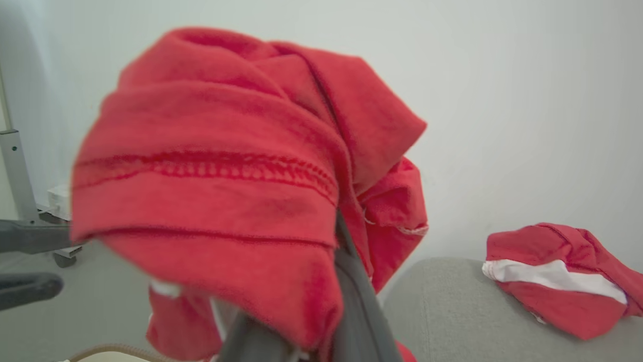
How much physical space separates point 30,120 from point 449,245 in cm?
130.4

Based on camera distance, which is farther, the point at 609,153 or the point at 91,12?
the point at 91,12

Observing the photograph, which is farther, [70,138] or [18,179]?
[70,138]

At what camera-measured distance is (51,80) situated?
0.795m

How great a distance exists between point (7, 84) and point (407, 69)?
121.6 cm

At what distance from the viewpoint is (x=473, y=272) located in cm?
44.0

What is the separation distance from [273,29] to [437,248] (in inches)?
23.52

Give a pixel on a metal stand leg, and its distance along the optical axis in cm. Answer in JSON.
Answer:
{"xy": [13, 152], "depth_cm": 71.1}

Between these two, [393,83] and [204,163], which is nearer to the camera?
[204,163]

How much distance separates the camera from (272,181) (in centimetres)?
6.7

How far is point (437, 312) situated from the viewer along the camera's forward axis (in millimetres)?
373

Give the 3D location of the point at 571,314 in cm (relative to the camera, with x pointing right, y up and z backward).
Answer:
(28.4, -15.2, -30.6)

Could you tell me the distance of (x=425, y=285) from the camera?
43.3 cm

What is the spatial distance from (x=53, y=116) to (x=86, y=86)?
195 millimetres

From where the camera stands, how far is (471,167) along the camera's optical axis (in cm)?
57.5

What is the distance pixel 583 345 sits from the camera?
29.6 centimetres

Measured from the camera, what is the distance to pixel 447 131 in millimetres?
568

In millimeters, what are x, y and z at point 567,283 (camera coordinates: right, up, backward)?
(286, -119, -317)
